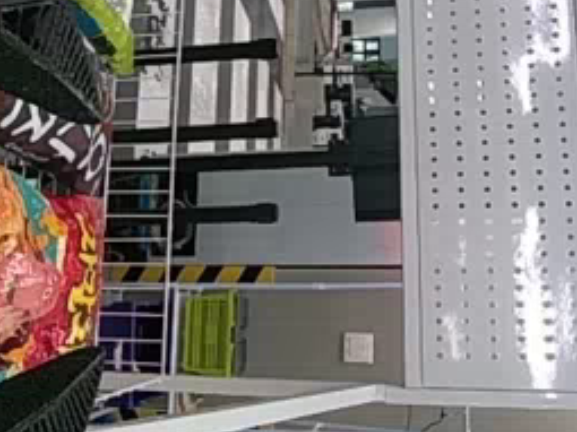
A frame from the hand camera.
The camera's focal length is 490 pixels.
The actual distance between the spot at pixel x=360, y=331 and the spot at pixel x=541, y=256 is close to 1696 millimetres.
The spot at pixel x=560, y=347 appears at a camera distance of 441 millimetres.
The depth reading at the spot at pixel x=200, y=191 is 2366 millimetres.
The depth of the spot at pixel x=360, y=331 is 2092 millimetres.
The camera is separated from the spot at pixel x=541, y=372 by 439 millimetres.
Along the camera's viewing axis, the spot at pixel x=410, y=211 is 489 millimetres out.
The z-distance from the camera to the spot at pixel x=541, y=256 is 460 millimetres.
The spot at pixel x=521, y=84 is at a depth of 497 millimetres.
